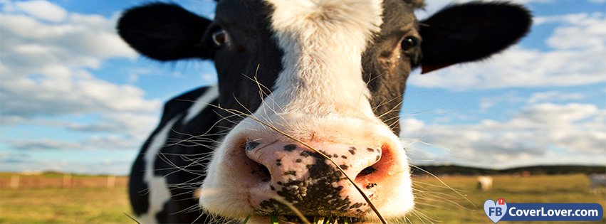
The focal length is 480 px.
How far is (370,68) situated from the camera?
2771 mm

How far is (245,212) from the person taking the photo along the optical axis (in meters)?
1.90

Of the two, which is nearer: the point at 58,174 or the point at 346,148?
the point at 346,148

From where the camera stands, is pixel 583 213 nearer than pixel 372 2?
No

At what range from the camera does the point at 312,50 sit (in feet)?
8.27

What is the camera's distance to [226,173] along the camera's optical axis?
1.94 meters

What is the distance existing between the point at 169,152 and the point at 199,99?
44.7 inches

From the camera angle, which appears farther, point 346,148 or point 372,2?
point 372,2

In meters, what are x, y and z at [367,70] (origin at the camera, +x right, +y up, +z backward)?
(0.37, 0.24, -2.74)

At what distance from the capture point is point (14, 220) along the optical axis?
34.5 feet

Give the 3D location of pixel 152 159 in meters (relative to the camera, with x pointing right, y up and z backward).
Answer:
(-1.70, -0.54, -5.36)

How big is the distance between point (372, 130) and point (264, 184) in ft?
1.56

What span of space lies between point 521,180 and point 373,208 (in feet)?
140

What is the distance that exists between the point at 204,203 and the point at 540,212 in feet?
15.6

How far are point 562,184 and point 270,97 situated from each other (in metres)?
31.3

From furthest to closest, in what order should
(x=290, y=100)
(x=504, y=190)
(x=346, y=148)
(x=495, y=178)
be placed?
(x=495, y=178), (x=504, y=190), (x=290, y=100), (x=346, y=148)

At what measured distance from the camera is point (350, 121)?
6.17ft

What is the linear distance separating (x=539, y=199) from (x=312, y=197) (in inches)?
613

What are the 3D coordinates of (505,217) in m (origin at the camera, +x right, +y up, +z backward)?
(2.18, -1.14, -5.09)

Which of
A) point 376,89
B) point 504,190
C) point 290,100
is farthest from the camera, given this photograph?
point 504,190

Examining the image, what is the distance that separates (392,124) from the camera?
110 inches

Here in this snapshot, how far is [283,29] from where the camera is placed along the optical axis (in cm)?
276

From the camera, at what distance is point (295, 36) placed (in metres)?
2.67
